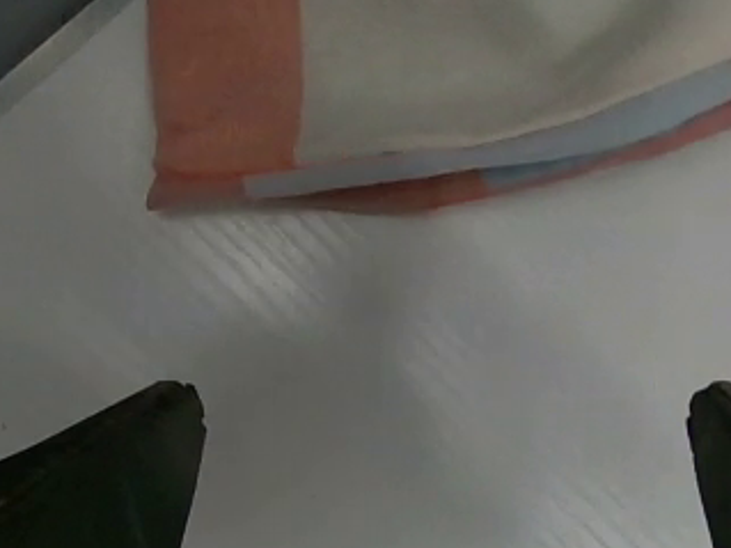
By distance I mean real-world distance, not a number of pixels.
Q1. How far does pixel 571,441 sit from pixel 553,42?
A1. ~8.8cm

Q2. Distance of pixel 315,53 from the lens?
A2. ~19.6cm

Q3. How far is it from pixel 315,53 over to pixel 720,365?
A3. ~11.6cm

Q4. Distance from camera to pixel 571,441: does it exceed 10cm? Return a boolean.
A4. True

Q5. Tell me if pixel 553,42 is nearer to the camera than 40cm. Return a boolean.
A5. True

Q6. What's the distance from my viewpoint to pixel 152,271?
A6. ~19.9cm

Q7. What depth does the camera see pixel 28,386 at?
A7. ~19.6cm

